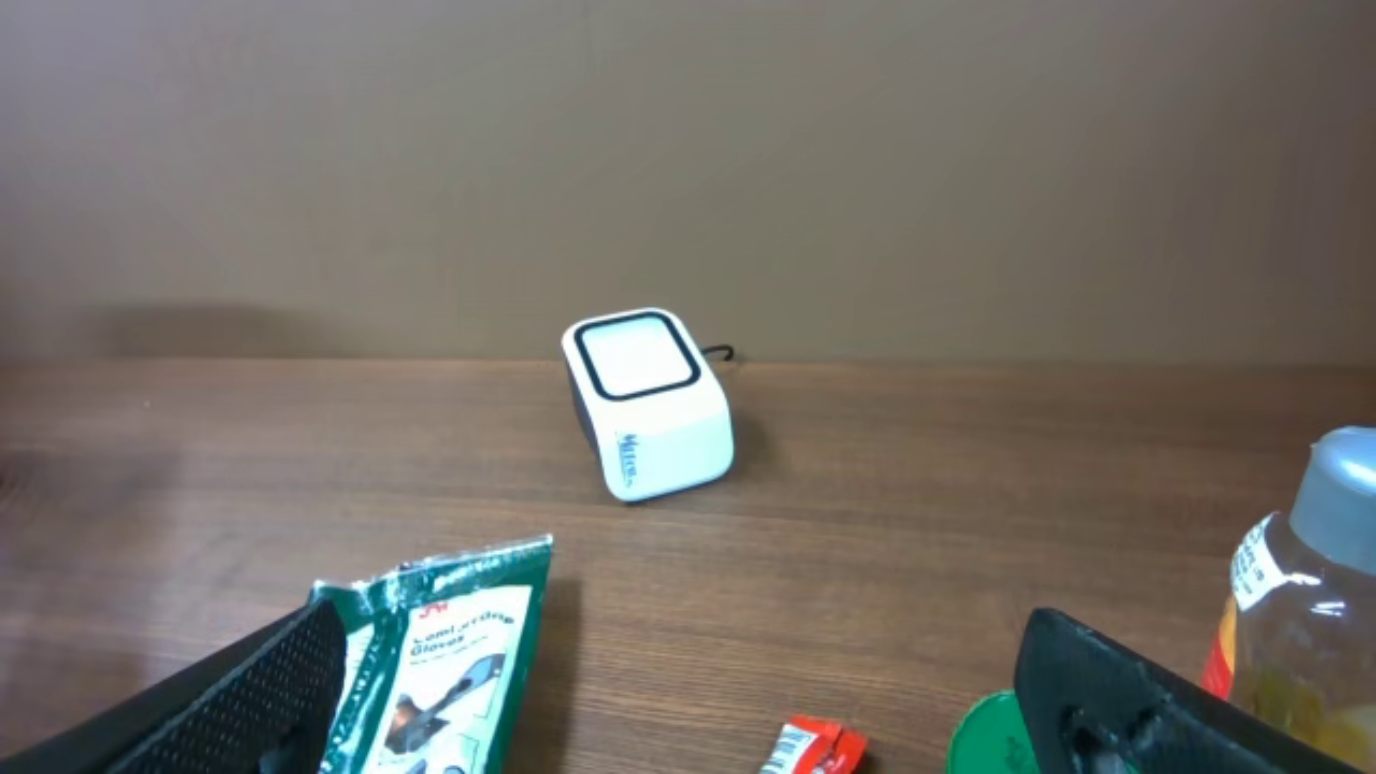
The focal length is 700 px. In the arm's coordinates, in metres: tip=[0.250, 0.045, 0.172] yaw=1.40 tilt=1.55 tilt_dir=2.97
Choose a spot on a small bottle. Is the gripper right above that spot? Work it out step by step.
Small bottle: at (1301, 581)
Spot straight below the gripper: below the picture
Error right in the picture: about 0.159 m
Error up in the picture: about 0.072 m
Picture right, in the arm's axes = (cos(yaw), sin(yaw)) = (cos(1.40), sin(1.40)) = (0.170, 0.985)
Picture up, in the arm's axes = (-sin(yaw), cos(yaw)) = (-0.985, 0.170)
Move = error right * picture right + error up * picture up = 0.159 * (0.170, 0.985) + 0.072 * (-0.985, 0.170) = (-0.044, 0.169) m
Goal = tip + move = (0.250, 0.045) + (-0.044, 0.169) = (0.206, 0.214) m
Length of the move = sqrt((-0.044)^2 + 0.169^2) = 0.175 m
Lined up (within 0.02 m)? 0.175 >= 0.02, so no
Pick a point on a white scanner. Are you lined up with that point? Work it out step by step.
White scanner: at (643, 409)
Spot straight below the gripper: below the picture
Error right in the picture: about -0.033 m
Error up in the picture: about 0.323 m
Picture right, in the arm's axes = (cos(yaw), sin(yaw)) = (cos(1.40), sin(1.40)) = (0.170, 0.985)
Picture up, in the arm's axes = (-sin(yaw), cos(yaw)) = (-0.985, 0.170)
Move = error right * picture right + error up * picture up = -0.033 * (0.170, 0.985) + 0.323 * (-0.985, 0.170) = (-0.324, 0.022) m
Goal = tip + move = (0.250, 0.045) + (-0.324, 0.022) = (-0.074, 0.067) m
Length of the move = sqrt((-0.324)^2 + 0.022^2) = 0.325 m
Lined up (within 0.02 m)? 0.325 >= 0.02, so no
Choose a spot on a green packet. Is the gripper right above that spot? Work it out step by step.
Green packet: at (431, 643)
Spot straight below the gripper: below the picture
Error right in the picture: about -0.128 m
Error up in the picture: about 0.168 m
Picture right, in the arm's axes = (cos(yaw), sin(yaw)) = (cos(1.40), sin(1.40)) = (0.170, 0.985)
Picture up, in the arm's axes = (-sin(yaw), cos(yaw)) = (-0.985, 0.170)
Move = error right * picture right + error up * picture up = -0.128 * (0.170, 0.985) + 0.168 * (-0.985, 0.170) = (-0.187, -0.098) m
Goal = tip + move = (0.250, 0.045) + (-0.187, -0.098) = (0.063, -0.053) m
Length of the move = sqrt((-0.187)^2 + (-0.098)^2) = 0.211 m
Lined up (within 0.02 m)? 0.211 >= 0.02, so no
